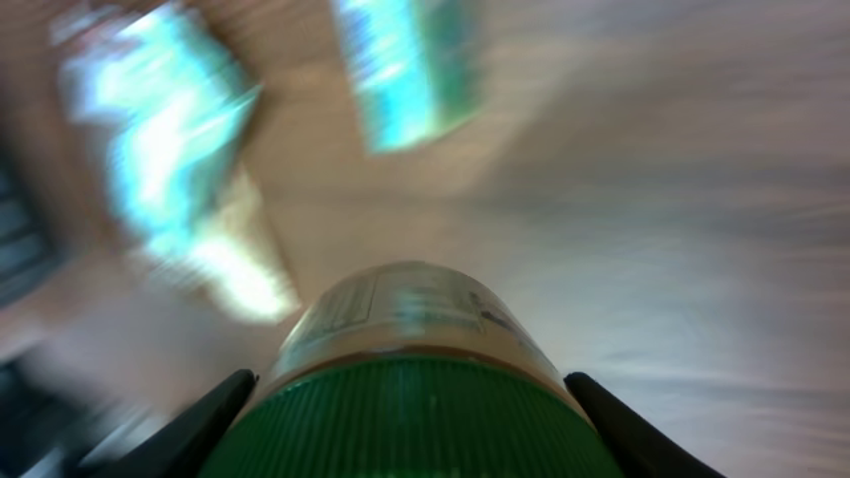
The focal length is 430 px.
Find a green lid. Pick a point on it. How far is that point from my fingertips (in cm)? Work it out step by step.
Where the fingertips would meet: at (420, 394), depth: about 9.5 cm
Green lid: at (403, 416), depth: about 6.1 cm
Forward = object depth - fingertip depth = 6.1 - 9.5 = -3.4 cm
Right of the fingertips: about -0.2 cm
Down from the fingertips: about -0.9 cm
Distance = sqrt(forward^2 + right^2 + down^2) = sqrt((-3.4)^2 + (-0.2)^2 + (-0.9)^2) = 3.5 cm
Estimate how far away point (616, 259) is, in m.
0.212
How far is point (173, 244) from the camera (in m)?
0.309
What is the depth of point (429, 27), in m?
0.160
